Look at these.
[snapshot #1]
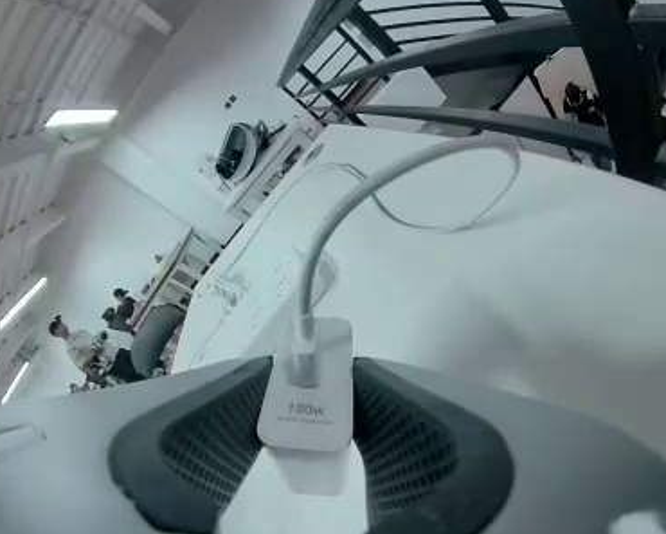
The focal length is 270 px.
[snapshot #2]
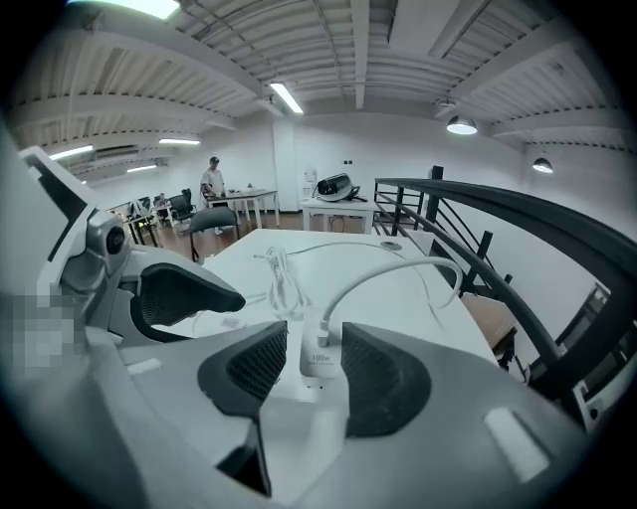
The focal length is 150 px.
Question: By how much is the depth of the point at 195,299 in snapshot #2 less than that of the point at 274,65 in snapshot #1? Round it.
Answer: 287cm

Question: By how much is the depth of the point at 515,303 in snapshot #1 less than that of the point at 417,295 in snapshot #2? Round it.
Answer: 11cm

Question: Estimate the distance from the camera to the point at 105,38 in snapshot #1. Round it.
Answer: 174cm

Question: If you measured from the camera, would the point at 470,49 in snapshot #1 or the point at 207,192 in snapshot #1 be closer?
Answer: The point at 470,49 in snapshot #1

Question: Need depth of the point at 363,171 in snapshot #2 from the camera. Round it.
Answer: 324cm

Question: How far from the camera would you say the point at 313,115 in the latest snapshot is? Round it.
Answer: 290cm

